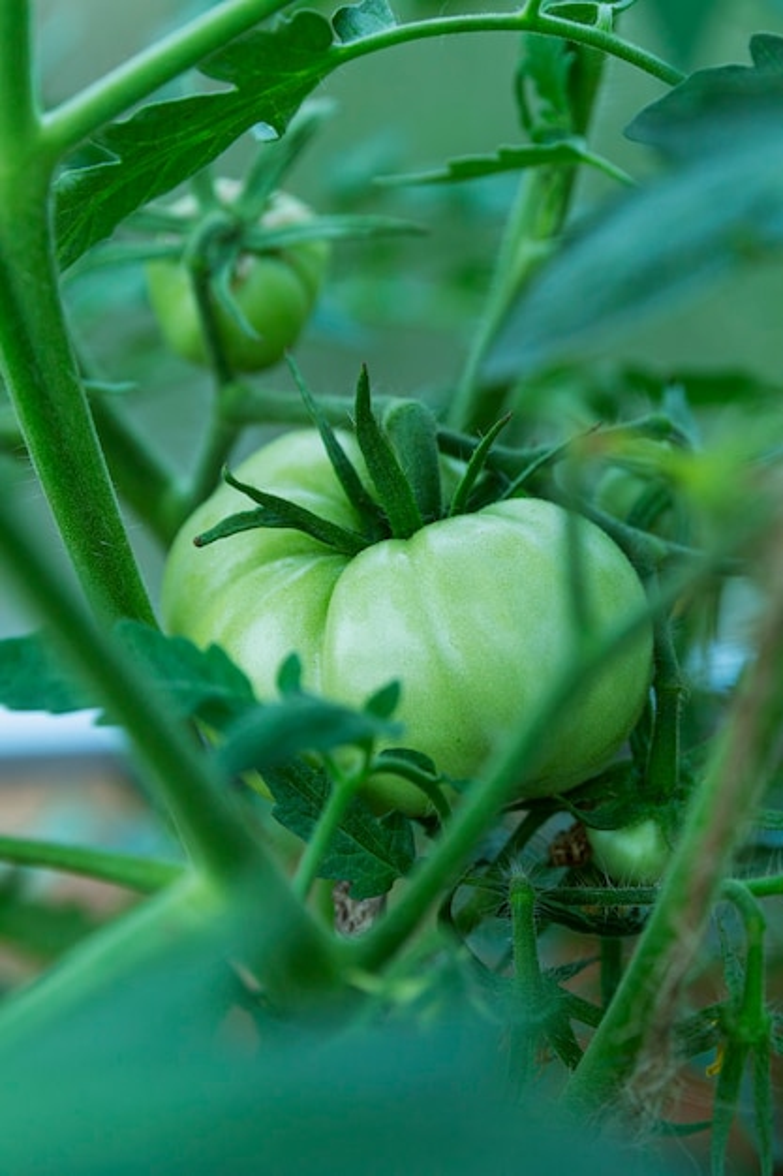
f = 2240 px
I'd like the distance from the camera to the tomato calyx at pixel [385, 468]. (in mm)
388 mm
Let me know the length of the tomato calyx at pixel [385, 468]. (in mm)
59 mm
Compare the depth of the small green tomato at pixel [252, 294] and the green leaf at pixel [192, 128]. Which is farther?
the small green tomato
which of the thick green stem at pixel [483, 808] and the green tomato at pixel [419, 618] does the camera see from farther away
the green tomato
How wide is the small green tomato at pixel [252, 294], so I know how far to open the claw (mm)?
42 mm
